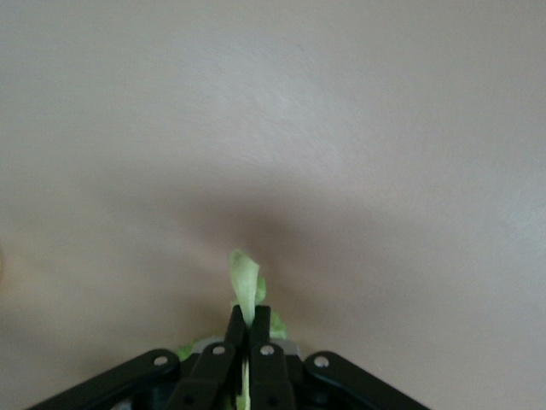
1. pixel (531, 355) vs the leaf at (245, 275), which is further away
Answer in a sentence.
Between pixel (531, 355) and the leaf at (245, 275), the object deeper in the scene is pixel (531, 355).
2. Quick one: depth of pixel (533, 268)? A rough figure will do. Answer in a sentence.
From the lens, pixel (533, 268) is about 221 mm away.
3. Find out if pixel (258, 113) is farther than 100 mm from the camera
yes
